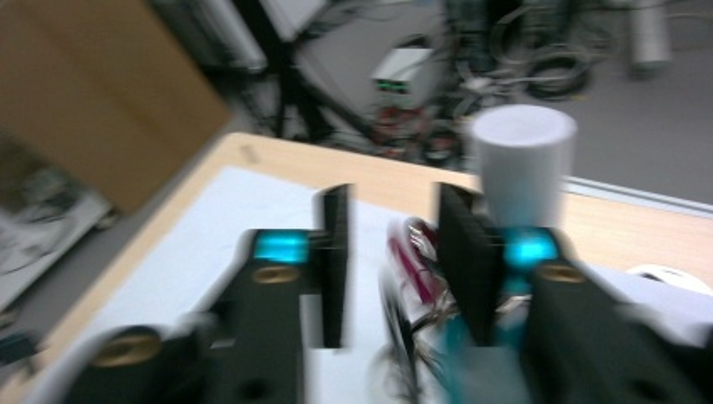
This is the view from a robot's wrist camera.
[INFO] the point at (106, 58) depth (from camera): 1.54 m
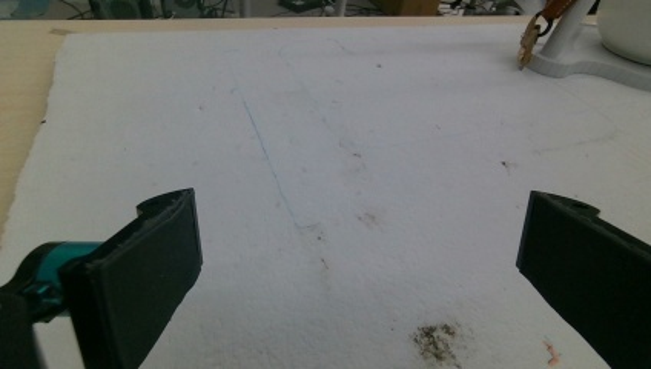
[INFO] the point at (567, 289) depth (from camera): 0.08 m
